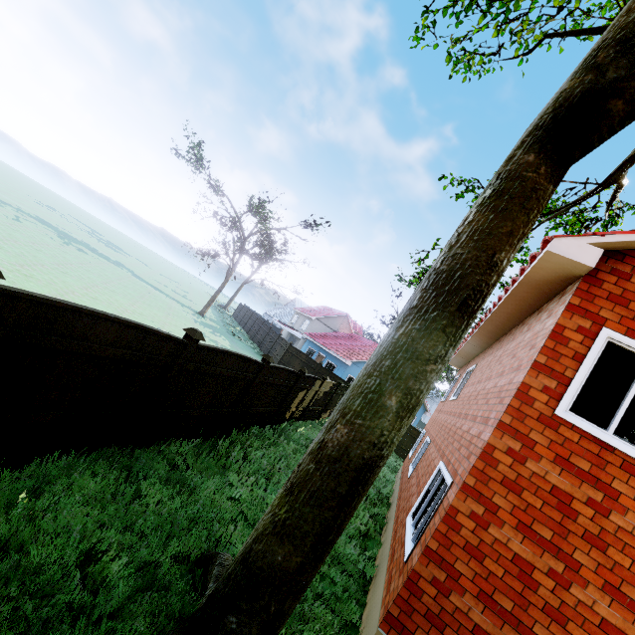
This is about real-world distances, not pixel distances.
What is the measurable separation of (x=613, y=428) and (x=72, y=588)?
6.49 meters

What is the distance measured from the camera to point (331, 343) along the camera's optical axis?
31.2m

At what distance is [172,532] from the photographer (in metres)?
4.58

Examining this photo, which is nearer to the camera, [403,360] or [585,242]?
[403,360]

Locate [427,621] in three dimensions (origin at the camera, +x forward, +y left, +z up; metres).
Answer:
(4.16, -1.44, -3.97)

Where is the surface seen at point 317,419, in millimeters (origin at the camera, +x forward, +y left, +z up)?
(16903, -39, -5425)

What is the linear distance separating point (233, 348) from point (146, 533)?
18.9 m

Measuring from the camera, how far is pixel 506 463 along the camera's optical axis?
172 inches

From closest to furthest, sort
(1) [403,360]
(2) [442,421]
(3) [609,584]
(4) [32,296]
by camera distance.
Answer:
(1) [403,360], (4) [32,296], (3) [609,584], (2) [442,421]

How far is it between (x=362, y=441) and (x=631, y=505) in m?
3.89

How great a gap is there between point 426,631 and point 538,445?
9.31ft

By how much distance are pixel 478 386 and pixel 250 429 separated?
20.9ft

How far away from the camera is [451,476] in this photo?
5247 millimetres

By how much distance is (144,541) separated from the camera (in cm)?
414

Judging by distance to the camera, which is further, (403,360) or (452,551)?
(452,551)

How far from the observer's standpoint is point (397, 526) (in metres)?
7.32

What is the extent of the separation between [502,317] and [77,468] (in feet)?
29.0

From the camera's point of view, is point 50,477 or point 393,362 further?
point 50,477

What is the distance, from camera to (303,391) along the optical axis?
12.5m

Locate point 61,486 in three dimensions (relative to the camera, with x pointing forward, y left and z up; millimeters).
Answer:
(4286, 3445, -2272)

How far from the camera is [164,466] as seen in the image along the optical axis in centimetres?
560

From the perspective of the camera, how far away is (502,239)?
8.69ft

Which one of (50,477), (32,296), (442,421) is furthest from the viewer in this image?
(442,421)
